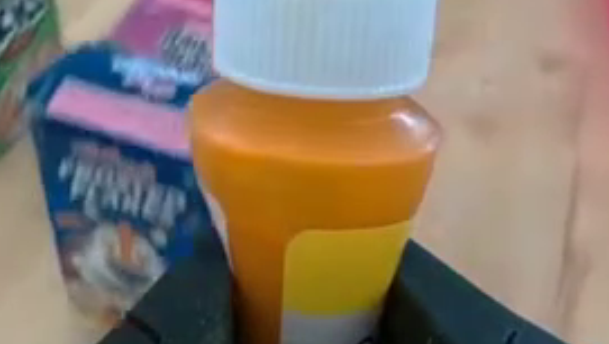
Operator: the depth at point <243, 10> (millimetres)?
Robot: 77 mm.
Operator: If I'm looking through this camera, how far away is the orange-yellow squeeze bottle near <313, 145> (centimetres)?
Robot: 7.7 cm.
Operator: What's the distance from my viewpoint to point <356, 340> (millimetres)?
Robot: 88 mm.
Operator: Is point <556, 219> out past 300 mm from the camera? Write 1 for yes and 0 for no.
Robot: 1
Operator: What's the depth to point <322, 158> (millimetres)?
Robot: 77 mm.
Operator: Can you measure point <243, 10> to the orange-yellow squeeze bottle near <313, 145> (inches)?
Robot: 0.6 in.
